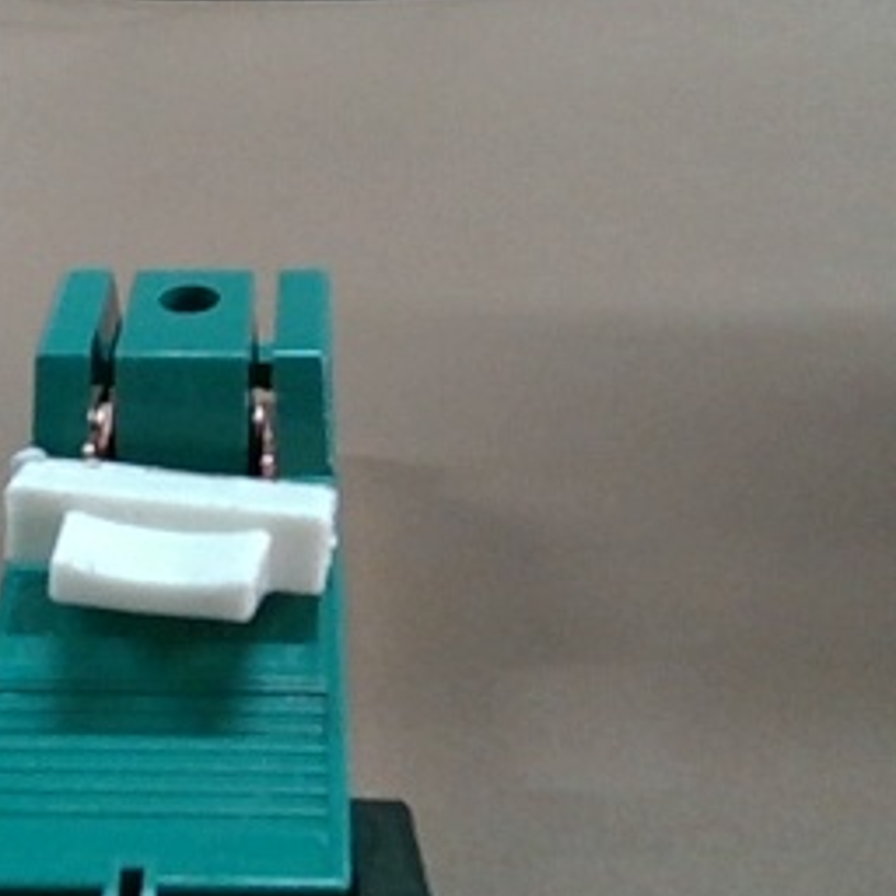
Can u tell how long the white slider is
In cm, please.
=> About 3.7cm
